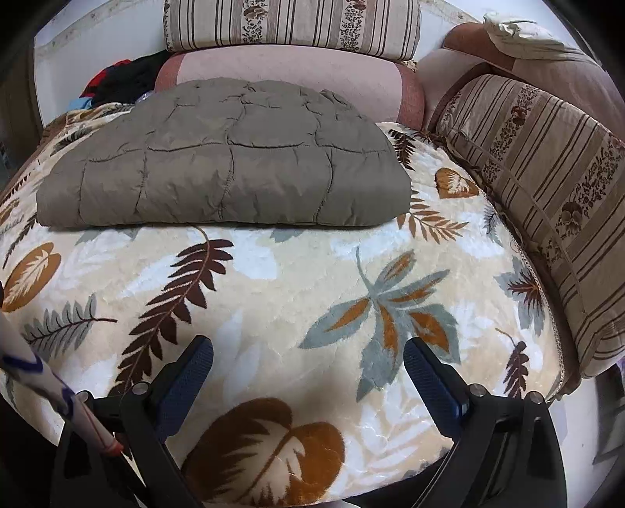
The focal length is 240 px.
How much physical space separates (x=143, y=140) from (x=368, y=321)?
0.31 metres

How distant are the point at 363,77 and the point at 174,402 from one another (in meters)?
0.74

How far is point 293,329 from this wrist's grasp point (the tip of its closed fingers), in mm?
69

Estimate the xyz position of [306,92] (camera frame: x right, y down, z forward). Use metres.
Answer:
(-0.004, -0.319, 0.347)

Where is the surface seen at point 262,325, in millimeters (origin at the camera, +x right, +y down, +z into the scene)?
(-38, 46, 193)

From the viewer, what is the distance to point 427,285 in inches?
9.31

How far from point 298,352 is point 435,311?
142mm

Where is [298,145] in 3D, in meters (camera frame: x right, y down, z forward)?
(-0.011, -0.132, 0.230)

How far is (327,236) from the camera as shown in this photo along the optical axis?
27.3 centimetres

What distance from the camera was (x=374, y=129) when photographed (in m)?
0.27

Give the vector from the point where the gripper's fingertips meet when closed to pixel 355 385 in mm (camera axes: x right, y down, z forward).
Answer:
(36, 56, 43)

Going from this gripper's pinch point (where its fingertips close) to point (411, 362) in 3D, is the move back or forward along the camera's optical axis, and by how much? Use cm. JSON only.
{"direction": "back", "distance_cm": 2.5}

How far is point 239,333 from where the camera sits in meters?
0.18

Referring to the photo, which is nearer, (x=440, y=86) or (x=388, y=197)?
(x=388, y=197)

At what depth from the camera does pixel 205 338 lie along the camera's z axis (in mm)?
105

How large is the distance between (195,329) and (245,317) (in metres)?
0.04

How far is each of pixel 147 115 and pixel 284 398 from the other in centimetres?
36.7

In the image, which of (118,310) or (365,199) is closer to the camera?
(118,310)

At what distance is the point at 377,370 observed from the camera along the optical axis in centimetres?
18.1

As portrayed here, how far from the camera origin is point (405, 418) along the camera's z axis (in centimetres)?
15.7

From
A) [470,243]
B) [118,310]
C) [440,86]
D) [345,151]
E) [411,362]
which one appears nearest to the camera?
[411,362]

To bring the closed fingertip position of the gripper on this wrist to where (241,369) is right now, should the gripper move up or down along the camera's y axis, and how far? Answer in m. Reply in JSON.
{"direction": "down", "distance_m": 0.039}

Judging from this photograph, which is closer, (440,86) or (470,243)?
(470,243)

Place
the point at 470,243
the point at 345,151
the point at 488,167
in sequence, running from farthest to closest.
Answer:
the point at 488,167, the point at 470,243, the point at 345,151

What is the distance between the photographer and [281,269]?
23.4 cm

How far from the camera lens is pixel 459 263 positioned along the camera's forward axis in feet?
0.86

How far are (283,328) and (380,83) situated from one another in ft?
2.23
